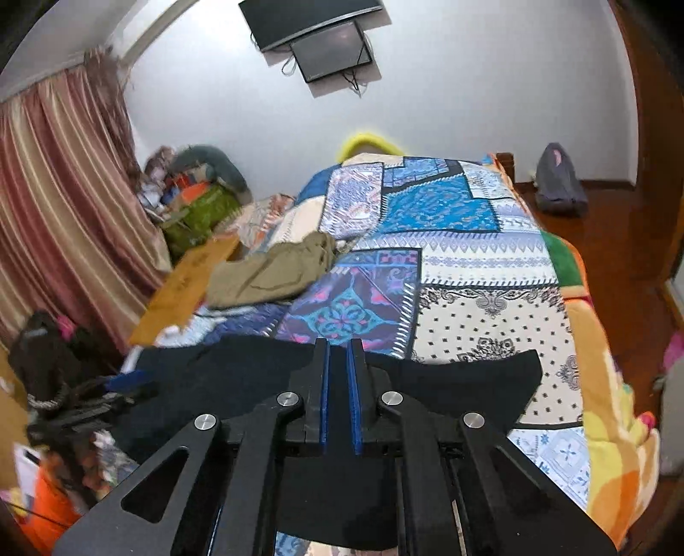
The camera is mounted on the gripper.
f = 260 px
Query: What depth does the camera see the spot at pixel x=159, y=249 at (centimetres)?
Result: about 159.1 centimetres
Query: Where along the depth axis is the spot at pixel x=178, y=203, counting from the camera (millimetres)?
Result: about 1474 millimetres
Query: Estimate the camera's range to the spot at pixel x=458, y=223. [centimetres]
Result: about 42.8 centimetres
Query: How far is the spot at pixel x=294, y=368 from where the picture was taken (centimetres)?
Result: about 28.3 centimetres
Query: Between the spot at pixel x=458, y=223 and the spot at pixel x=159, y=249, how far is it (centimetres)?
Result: about 189.1 centimetres
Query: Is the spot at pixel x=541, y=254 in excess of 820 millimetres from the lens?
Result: no
